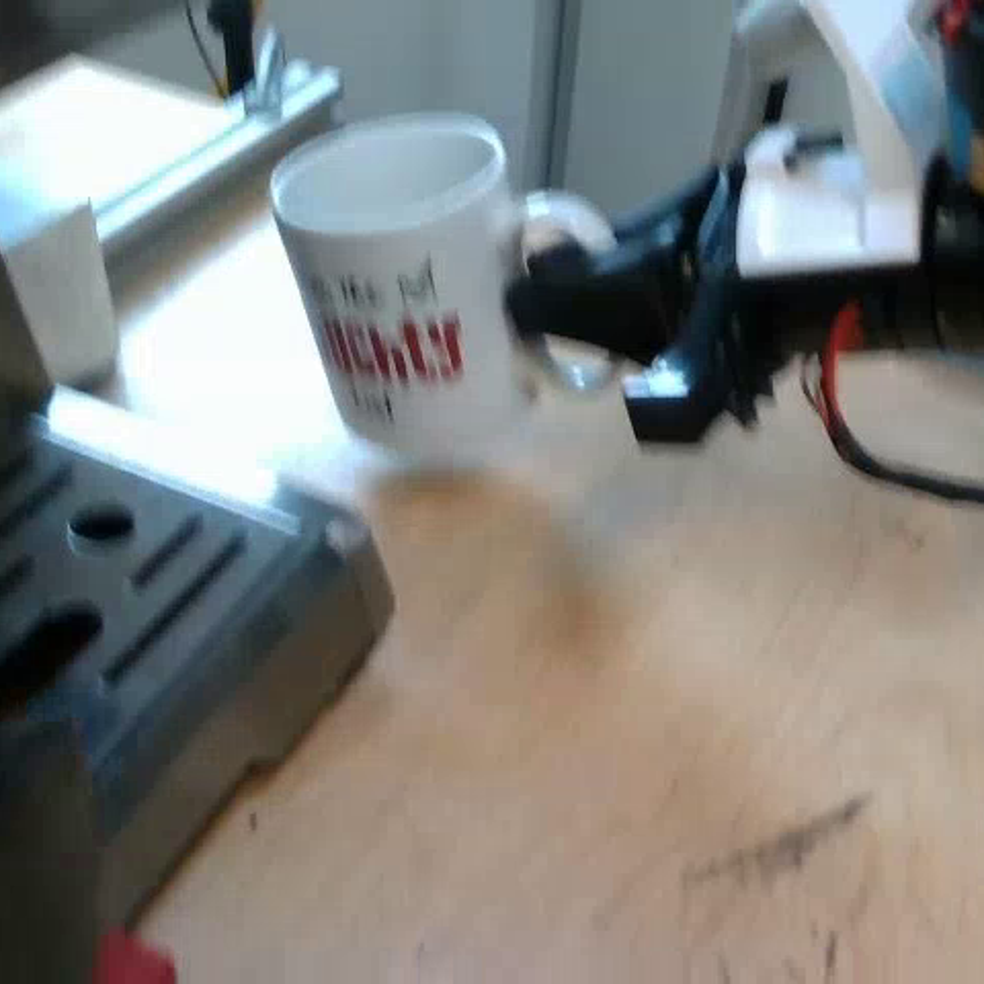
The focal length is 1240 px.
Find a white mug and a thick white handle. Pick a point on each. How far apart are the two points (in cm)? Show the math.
White mug: pixel (406, 230), depth ≈ 38.4 cm
Thick white handle: pixel (556, 216), depth ≈ 40.8 cm
Gap in the image plane ≈ 4.8 cm
Depth gap = 40.8 - 38.4 = 2.4 cm
Total distance = √(gap in the image plane² + depth gap²) = √(4.8² + 2.4²) = 5.4 cm
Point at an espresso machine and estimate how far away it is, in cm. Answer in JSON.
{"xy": [115, 620], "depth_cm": 35.2}
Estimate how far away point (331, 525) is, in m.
0.388
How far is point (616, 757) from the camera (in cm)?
40.1
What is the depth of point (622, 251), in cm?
39.3
